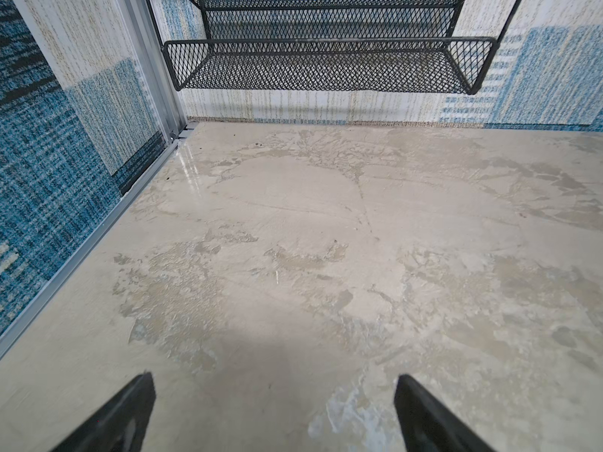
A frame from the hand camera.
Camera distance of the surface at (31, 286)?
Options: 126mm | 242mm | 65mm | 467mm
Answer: 242mm
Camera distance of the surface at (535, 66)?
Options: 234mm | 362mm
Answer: 362mm
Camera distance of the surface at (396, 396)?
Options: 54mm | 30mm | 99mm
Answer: 99mm
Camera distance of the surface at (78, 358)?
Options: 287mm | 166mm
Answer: 166mm
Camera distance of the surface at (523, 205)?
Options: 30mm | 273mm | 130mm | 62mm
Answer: 273mm
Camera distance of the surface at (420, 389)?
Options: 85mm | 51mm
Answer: 85mm
